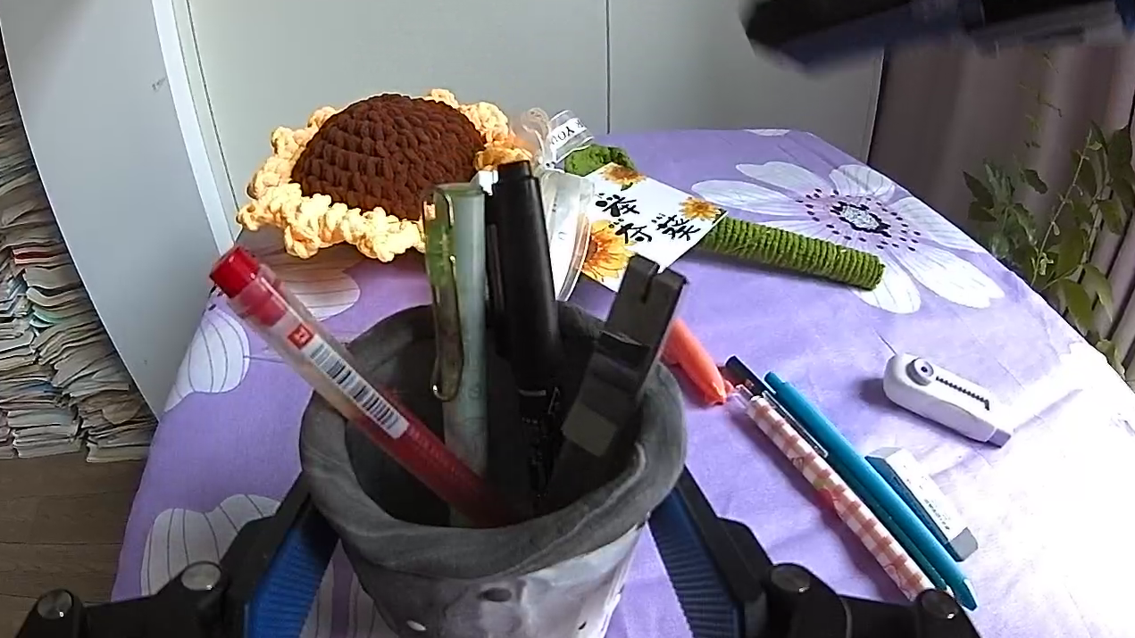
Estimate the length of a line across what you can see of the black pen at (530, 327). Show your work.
Real span ≈ 1.2 cm
Edges: (499, 331), (557, 324)
Apparent span = √((557 - 499)² + (331 - 324)²) = 58 px
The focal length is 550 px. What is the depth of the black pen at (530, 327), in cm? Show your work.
Distance = focal length · real span / apparent span = 550 · 1.2 / 58 = 11.4 cm
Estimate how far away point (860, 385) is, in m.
0.22
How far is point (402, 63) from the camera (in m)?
0.61
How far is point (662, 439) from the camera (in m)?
0.09
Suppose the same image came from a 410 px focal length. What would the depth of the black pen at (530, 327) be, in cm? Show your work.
Distance = focal length · real span / apparent span = 410 · 1.2 / 58 = 8.5 cm
